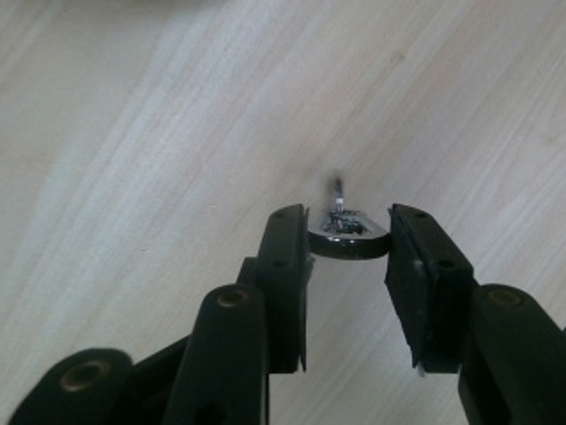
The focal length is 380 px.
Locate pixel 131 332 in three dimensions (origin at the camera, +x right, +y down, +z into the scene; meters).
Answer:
(-0.063, 0.050, 0.165)

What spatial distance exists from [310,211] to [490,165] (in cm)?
8.6

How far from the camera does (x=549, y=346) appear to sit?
56mm

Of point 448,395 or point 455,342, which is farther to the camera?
point 448,395

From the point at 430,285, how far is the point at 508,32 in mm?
145

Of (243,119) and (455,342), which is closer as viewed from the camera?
(455,342)

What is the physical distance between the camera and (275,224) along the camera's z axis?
0.316ft

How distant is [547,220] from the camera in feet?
0.575

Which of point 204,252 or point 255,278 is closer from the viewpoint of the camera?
point 255,278

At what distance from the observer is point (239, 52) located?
0.153 m

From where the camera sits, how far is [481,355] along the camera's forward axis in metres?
0.066

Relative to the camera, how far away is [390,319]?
0.573 feet

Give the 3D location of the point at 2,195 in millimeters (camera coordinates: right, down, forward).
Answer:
(-107, -6, 153)

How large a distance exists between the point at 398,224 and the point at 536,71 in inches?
5.02

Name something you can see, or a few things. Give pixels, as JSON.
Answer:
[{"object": "small metal ring", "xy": [344, 238]}]

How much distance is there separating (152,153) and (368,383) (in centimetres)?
14.1

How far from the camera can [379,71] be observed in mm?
158

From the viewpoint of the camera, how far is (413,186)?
0.546 ft
